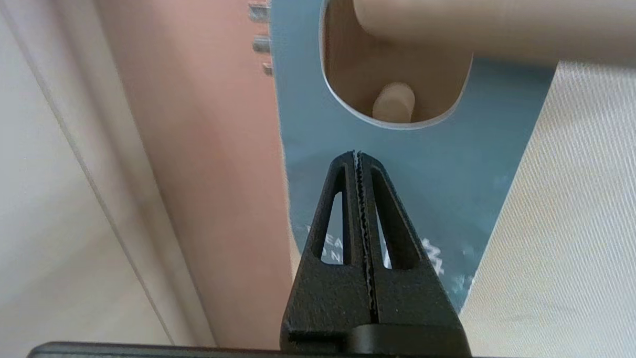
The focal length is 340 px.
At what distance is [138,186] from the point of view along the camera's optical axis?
519 mm

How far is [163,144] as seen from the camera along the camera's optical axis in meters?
0.511

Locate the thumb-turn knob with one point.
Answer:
[394,102]

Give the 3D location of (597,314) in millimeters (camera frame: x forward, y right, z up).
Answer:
(195, 164, -80)

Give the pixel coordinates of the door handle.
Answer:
(510, 22)

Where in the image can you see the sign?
[457, 164]

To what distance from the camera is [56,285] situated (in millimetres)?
431

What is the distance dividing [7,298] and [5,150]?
0.171 m

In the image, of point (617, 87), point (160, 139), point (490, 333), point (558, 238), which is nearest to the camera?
point (617, 87)

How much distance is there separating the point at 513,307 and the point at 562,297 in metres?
0.030

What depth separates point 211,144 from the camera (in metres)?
0.471

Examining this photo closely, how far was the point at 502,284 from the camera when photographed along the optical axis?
8.27 inches

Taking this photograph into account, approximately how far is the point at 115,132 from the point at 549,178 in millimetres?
504

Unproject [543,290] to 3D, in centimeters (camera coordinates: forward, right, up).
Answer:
(19.9, 13.5, -6.7)

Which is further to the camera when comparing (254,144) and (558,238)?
(254,144)

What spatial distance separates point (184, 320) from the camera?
0.681m

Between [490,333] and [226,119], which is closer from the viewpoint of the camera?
[490,333]

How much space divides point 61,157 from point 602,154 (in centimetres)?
50.5

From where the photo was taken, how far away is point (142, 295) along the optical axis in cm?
56.1

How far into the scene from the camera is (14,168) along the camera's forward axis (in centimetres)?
36.6
